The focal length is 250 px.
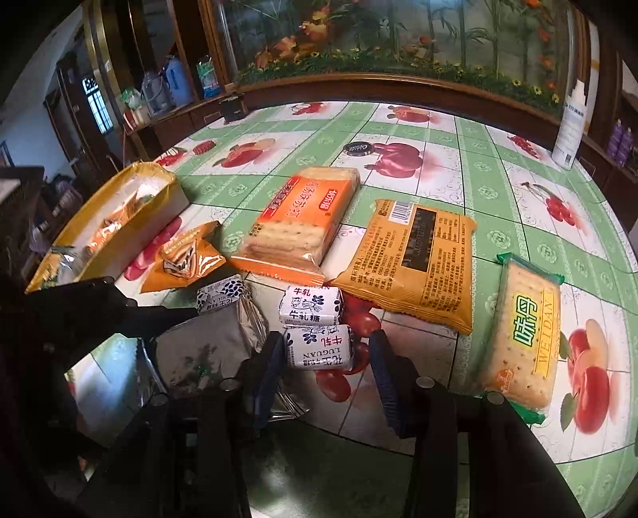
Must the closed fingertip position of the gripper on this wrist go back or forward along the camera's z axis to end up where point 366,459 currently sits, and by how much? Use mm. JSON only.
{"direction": "back", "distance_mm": 39}

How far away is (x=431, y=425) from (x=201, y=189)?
30.3cm

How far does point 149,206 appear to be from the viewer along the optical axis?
189 millimetres

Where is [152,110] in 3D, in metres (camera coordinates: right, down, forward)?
(-1.137, -1.083, 1.034)

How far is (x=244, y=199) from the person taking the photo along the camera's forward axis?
8.81 inches

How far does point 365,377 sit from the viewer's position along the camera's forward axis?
0.115m

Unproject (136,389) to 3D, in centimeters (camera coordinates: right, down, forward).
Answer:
(-13.0, 7.9, 11.8)

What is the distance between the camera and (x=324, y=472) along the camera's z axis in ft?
0.289

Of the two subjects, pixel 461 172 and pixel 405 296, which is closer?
pixel 405 296

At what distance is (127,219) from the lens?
0.614 ft

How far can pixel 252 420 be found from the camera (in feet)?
0.205

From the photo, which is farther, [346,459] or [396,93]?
[396,93]

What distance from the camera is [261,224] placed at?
0.164 m

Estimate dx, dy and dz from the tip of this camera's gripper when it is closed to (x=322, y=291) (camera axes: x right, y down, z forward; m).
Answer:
(-0.003, -0.028, 0.003)

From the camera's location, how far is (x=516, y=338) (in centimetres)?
9.6

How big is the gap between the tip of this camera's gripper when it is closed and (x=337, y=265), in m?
0.053

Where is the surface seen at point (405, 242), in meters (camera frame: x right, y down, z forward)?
(0.047, -0.019, 0.140)

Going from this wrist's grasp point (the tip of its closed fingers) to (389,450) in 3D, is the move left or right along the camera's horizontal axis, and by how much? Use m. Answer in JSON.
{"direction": "right", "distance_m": 0.029}

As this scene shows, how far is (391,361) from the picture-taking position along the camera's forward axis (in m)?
0.088

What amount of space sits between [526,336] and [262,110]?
22.94 inches

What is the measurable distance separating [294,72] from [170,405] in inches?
51.56

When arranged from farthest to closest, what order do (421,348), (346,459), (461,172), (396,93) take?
(396,93)
(461,172)
(421,348)
(346,459)

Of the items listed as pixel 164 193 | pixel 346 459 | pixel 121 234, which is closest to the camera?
pixel 346 459

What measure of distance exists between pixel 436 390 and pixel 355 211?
0.152 meters

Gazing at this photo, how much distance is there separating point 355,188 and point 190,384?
0.593ft

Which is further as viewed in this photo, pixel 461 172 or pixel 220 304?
pixel 461 172

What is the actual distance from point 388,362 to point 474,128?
0.415 meters
